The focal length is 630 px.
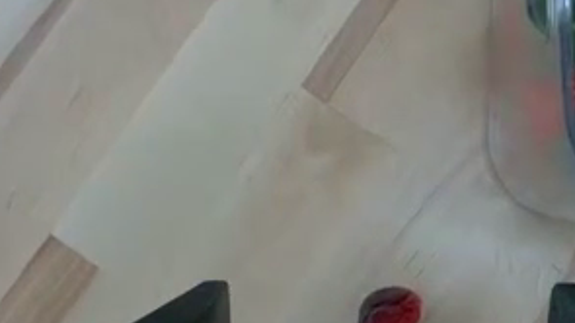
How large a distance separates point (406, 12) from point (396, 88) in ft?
0.095

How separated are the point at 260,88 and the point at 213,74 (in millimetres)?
18

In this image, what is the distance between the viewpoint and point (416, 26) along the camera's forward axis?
0.768 feet

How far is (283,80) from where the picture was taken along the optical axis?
0.769 ft

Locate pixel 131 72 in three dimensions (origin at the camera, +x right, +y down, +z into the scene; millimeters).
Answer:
(-57, -32, 238)

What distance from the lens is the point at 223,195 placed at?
231 millimetres

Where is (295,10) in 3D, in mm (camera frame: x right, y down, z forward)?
(3, -55, 237)

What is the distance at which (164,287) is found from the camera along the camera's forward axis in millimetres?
228

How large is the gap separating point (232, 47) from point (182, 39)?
1.9 cm

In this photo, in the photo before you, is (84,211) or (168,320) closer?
(168,320)

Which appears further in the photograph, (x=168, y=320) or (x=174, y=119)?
(x=174, y=119)

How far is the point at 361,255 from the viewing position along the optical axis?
0.225 meters

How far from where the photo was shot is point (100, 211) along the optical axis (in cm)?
23.3

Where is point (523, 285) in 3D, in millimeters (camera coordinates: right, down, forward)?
(85, 45, 220)

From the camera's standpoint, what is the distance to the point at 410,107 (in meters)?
0.230

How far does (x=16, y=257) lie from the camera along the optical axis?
23.3 centimetres

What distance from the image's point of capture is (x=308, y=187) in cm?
22.9

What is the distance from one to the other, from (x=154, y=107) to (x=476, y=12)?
124 millimetres

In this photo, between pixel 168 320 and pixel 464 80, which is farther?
pixel 464 80

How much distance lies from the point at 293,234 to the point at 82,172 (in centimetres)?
8.0

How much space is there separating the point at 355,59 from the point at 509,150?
6.6cm
